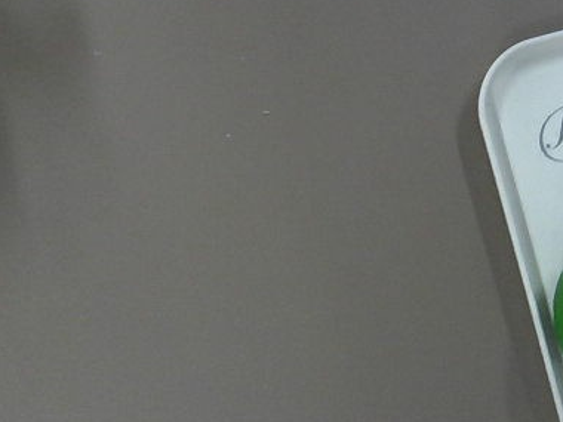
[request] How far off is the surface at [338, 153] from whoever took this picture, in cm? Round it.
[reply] 34 centimeters
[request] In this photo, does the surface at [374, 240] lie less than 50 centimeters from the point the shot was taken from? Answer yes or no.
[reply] Yes
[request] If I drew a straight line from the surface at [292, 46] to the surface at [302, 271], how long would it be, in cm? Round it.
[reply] 11 centimeters
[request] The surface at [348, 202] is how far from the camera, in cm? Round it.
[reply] 34 centimeters
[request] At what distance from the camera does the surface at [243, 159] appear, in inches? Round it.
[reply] 14 inches
